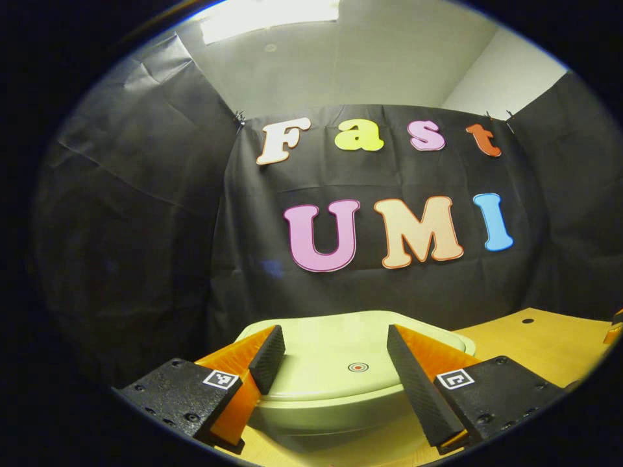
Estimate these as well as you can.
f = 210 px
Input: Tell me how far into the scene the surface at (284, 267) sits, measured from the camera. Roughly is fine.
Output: about 730 millimetres
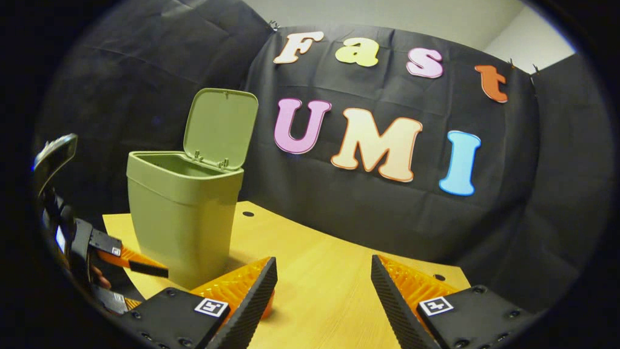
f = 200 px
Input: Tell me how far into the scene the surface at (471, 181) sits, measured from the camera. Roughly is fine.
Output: about 590 millimetres
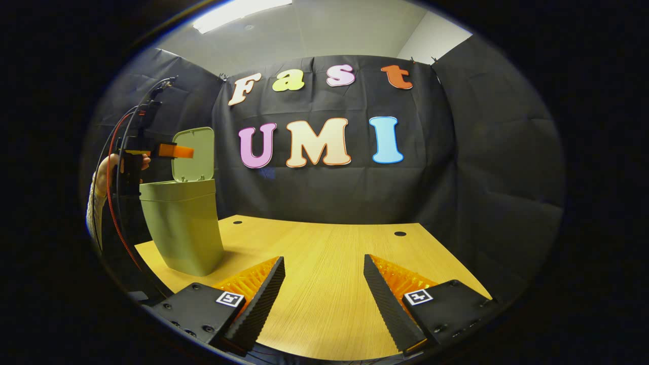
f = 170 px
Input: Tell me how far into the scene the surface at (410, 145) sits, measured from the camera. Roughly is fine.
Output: about 699 millimetres
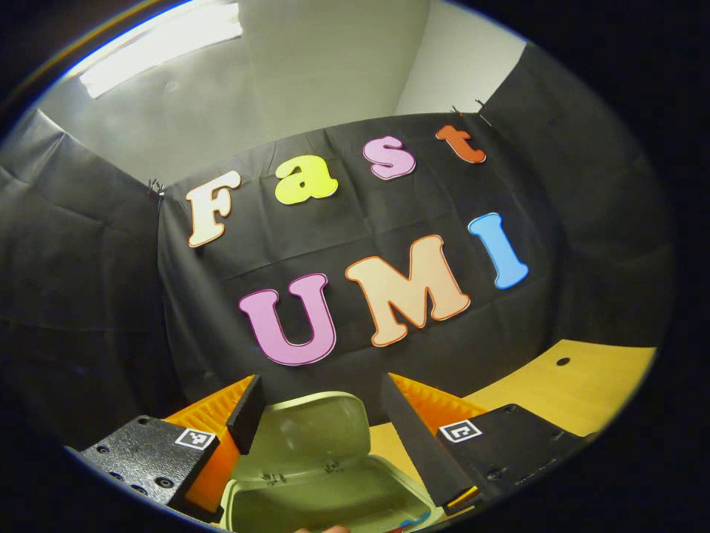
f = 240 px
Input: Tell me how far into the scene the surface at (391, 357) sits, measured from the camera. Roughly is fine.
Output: about 610 millimetres
